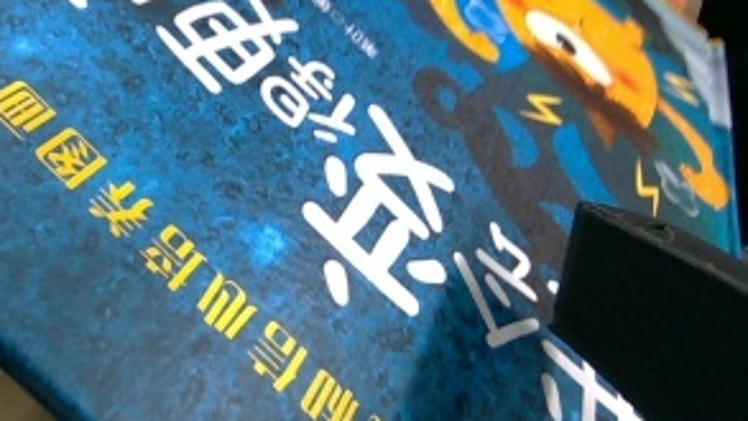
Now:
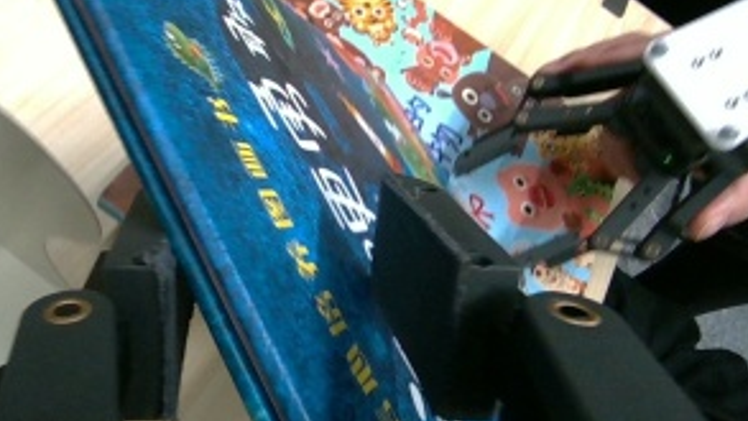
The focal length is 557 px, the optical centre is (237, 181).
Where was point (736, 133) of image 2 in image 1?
out of view
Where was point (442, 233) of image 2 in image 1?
on the gripper
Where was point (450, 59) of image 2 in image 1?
out of view
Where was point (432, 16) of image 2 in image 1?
out of view
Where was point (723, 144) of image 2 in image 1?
out of view
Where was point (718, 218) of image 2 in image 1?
out of view
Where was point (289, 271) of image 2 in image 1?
on the gripper
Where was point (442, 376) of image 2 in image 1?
on the gripper
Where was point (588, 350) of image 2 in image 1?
on the gripper
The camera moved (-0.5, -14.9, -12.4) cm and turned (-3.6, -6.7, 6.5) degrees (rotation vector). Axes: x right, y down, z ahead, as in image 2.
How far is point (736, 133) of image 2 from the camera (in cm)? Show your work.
Same point in image 1: out of view, so can't triangulate
Estimated depth ≈ 22.1 cm
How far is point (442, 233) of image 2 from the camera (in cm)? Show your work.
Same point in image 1: it moves with the camera, so can't triangulate
Estimated depth ≈ 7.9 cm
